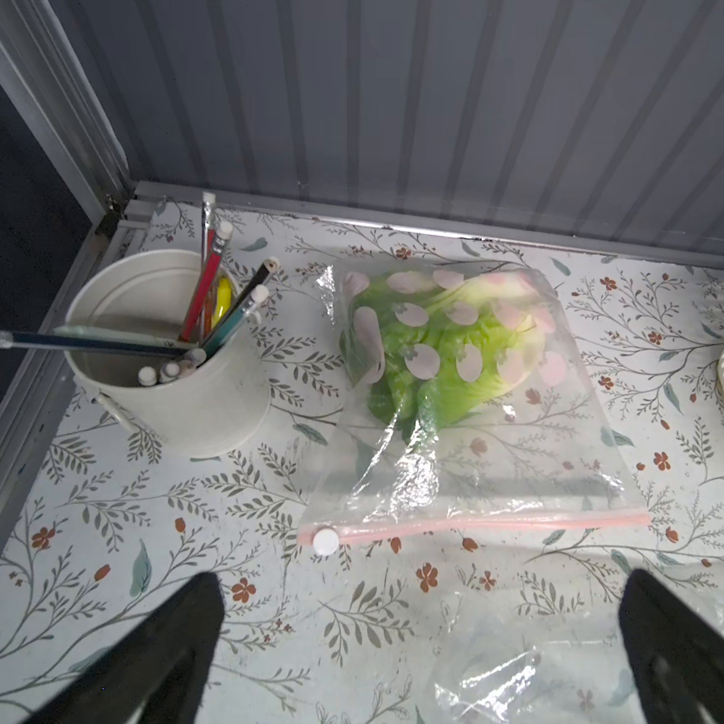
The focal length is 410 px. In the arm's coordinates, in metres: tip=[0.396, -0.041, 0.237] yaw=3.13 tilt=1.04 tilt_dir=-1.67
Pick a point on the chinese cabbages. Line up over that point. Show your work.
Chinese cabbages: at (443, 352)
Spot straight below the gripper: (375, 621)
Offset right in the picture ≈ 0.034 m
Offset up in the picture ≈ 0.146 m
Picture right, in the arm's axes = (cos(yaw), sin(yaw)) = (cos(3.13), sin(3.13)) = (-1.000, 0.012)
Picture up, in the arm's axes = (-sin(yaw), cos(yaw)) = (-0.012, -1.000)
Move = offset right × picture right + offset up × picture up = 0.034 × (-1.000, 0.012) + 0.146 × (-0.012, -1.000) = (-0.036, -0.146) m
New position = tip + move = (0.396, -0.041) + (-0.036, -0.146) = (0.360, -0.187) m
Length of the move = √((-0.036)² + (-0.146)²) = 0.150 m
Lined up to begin with (within 0.02 m)? 0.150 ≥ 0.02, so no
